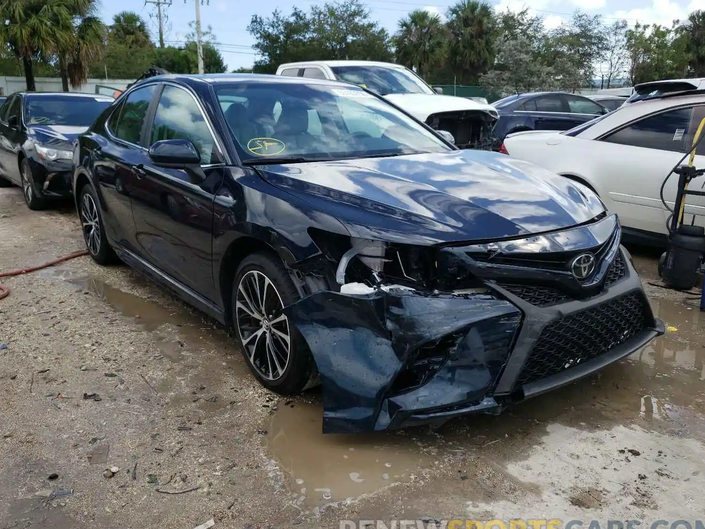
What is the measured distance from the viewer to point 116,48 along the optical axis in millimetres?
50749

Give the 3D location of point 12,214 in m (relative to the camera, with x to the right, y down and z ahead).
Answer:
(-4.41, -0.65, 8.26)

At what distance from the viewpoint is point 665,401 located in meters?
3.34

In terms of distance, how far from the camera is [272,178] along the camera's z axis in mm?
3295

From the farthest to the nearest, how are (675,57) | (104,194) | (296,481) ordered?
(675,57) > (104,194) > (296,481)

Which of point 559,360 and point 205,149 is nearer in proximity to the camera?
point 559,360

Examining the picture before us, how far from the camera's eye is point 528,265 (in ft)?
9.05

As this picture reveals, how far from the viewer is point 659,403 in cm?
333

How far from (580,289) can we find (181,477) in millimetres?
1921

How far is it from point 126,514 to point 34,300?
9.91 ft

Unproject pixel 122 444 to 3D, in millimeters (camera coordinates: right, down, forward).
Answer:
(-1073, 840, 2961)

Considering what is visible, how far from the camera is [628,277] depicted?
10.5 feet

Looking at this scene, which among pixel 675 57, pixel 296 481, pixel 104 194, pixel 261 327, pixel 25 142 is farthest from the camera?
pixel 675 57

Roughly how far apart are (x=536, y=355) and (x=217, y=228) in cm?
180

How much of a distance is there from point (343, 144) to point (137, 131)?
174 centimetres

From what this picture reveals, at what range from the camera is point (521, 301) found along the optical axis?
2.70 metres

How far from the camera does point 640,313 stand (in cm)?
326

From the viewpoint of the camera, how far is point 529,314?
2.69 m

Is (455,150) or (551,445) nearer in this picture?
(551,445)

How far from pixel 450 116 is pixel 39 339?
591 centimetres

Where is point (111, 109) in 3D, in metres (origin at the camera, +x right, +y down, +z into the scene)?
(-2.05, -1.32, 5.41)

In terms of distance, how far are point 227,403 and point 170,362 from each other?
695mm

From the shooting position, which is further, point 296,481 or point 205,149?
point 205,149
